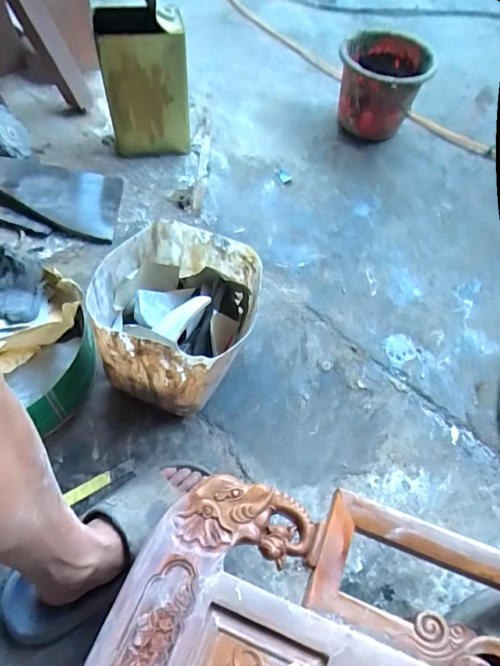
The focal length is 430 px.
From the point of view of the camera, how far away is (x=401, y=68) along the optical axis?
101.8 cm

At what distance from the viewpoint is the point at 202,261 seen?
684 millimetres

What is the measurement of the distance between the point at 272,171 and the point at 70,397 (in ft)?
2.118

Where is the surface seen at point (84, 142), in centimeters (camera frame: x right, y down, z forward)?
(-37.2, -42.8, 97.1)

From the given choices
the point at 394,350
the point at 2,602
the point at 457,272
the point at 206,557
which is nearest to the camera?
the point at 206,557

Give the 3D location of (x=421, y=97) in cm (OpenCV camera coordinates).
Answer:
(43.5, -59.7, 110.1)

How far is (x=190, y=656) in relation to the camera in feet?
1.285

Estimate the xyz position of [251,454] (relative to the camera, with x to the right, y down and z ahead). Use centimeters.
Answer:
(0.2, 18.2, 64.9)

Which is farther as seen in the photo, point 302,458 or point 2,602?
point 302,458

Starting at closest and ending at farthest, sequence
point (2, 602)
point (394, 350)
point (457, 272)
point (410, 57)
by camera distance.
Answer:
point (2, 602) < point (394, 350) < point (457, 272) < point (410, 57)

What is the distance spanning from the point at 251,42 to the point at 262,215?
541 millimetres

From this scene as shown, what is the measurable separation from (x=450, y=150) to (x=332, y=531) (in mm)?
961

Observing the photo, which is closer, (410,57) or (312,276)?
(312,276)

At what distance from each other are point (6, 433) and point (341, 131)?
989 millimetres

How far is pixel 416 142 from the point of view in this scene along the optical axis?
3.413 ft

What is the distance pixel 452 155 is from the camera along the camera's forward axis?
103.7 cm

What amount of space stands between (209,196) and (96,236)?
0.246 metres

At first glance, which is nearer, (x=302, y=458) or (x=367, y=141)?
(x=302, y=458)

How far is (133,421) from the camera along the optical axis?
2.125ft

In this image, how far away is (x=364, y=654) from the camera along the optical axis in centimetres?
39.5

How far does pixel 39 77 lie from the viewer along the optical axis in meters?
1.163

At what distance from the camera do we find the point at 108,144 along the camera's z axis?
98.1 cm

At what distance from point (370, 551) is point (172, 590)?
305 mm
